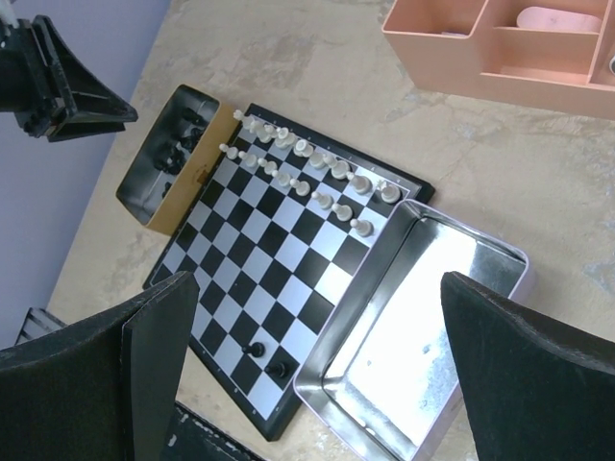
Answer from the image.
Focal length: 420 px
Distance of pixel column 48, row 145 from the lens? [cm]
70.0

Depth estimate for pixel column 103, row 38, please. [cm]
73.6

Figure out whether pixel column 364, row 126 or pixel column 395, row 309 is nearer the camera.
pixel column 395, row 309

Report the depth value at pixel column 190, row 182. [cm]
54.0

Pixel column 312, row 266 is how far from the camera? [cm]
41.6

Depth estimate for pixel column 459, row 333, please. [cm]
12.7

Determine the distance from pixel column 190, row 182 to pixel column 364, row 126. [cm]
23.4

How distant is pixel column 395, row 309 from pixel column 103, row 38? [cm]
69.6

